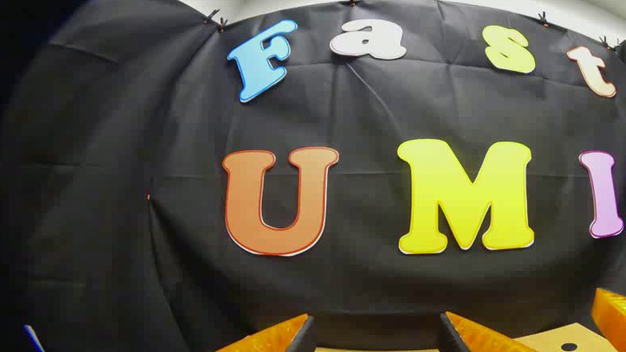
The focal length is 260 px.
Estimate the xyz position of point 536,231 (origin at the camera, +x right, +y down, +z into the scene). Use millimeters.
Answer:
(532, 138, 433)

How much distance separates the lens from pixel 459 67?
23.70 inches

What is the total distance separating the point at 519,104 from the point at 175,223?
1053 mm

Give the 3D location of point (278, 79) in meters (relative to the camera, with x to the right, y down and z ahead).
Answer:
(-0.118, -0.326, 0.719)

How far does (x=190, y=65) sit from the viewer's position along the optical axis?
77.7 cm

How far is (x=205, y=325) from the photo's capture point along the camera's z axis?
2.097 feet

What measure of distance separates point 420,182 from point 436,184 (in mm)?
38

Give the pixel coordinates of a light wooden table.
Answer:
(574, 339)

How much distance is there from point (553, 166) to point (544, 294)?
1.316ft

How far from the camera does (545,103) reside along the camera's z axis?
0.503 metres

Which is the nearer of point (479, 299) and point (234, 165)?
point (479, 299)

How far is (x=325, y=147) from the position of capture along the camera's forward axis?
63.5cm

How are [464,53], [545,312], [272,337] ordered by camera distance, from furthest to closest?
[464,53], [545,312], [272,337]

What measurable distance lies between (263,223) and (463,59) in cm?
77.0

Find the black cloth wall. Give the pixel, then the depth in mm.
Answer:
[382,303], 519 mm

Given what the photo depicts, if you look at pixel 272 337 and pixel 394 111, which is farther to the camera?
pixel 394 111

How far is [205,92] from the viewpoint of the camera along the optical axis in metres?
0.760

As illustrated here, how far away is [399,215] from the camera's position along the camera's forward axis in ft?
1.800

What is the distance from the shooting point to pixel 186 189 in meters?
0.685
